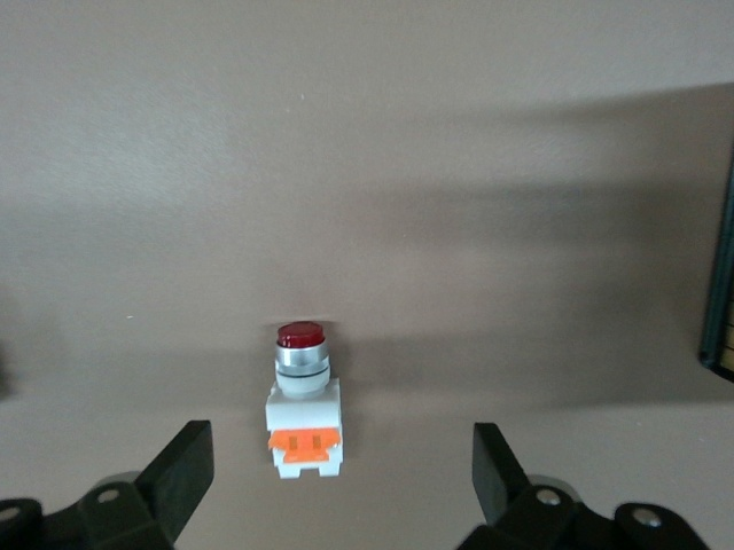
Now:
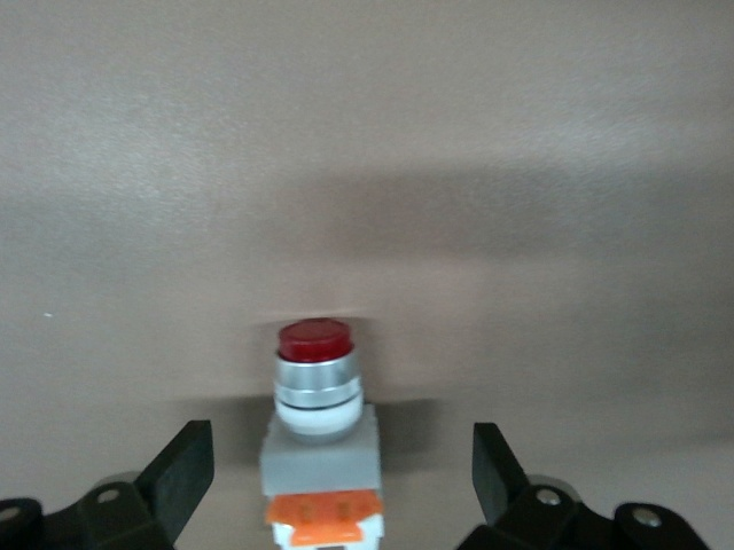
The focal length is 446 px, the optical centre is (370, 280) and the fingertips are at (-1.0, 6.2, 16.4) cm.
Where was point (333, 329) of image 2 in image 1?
[312, 328]
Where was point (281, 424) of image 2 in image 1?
[278, 386]
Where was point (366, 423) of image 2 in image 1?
[332, 386]
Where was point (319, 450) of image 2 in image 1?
[301, 403]
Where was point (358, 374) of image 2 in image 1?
[327, 356]
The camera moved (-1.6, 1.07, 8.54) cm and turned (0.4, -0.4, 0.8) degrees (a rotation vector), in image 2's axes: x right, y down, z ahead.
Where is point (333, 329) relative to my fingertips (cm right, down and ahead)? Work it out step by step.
Same point in image 1: (312, 328)
Lens distortion: small
With the camera's turn undone = (312, 328) rotated by (-0.4, 0.4, -0.8) degrees = (316, 332)
Shift in x = 316 - 333 = -17 px
Pixels from centre = 316 - 370 = -54 px
Depth = (focal length * move right - pixels from centre * move ahead) / shift = (446 * (-1.6) - (-54) * 8.54) / (-17) = (-713.6 - (-461.16)) / (-17) = -252.44 / (-17) = 14.8 cm
Right of the camera = (x - centre x) * depth / focal length = (333 - 370) * 14.8 / 446 = -1.2 cm
Down from the camera = (y - centre y) * depth / focal length = (329 - 280) * 14.8 / 446 = 1.6 cm
From the fingertips = (right, down, depth) - fingertips = (-1.2, 1.6, 14.8) - (-1.0, 6.2, 16.4) = (-0.2, -4.6, -1.6) cm
Between the fingers? no
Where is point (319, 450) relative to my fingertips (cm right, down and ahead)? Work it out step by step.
Same point in image 1: (301, 403)
Lens distortion: small
With the camera's turn undone = (301, 403) rotated by (-0.4, 0.4, -0.8) degrees = (306, 407)
Shift in y = 407 - 450 = -43 px
Pixels from centre = 407 - 280 = 127 px
Depth = (focal length * move down - pixels from centre * move ahead) / shift = (446 * 1.07 - 127 * 8.54) / (-43) = (477.22 - 1084.58) / (-43) = -607.36 / (-43) = 14.1 cm
Right of the camera = (x - centre x) * depth / focal length = (319 - 370) * 14.1 / 446 = -1.6 cm
Down from the camera = (y - centre y) * depth / focal length = (450 - 280) * 14.1 / 446 = 5.4 cm
From the fingertips = (right, down, depth) - fingertips = (-1.6, 5.4, 14.1) - (-1.0, 6.2, 16.4) = (-0.6, -0.8, -2.3) cm
Between the fingers? maybe
